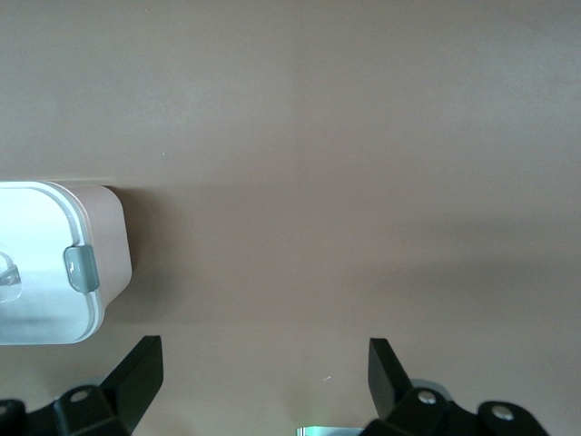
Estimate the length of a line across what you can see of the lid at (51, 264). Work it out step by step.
Actual size ≈ 22.4 cm
Endpoints: (51, 183), (51, 342)
Size in the image = 342 - 183 = 159 px
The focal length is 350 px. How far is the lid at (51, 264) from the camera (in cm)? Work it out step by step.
Depth = focal length × actual size / size in the image = 350 × 22.4 / 159 = 49.3 cm
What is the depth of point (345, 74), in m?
0.537
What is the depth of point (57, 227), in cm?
45.5
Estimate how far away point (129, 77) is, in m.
0.563
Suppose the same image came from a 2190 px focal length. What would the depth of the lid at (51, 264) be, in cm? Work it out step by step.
Depth = focal length × actual size / size in the image = 2190 × 22.4 / 159 = 308.5 cm
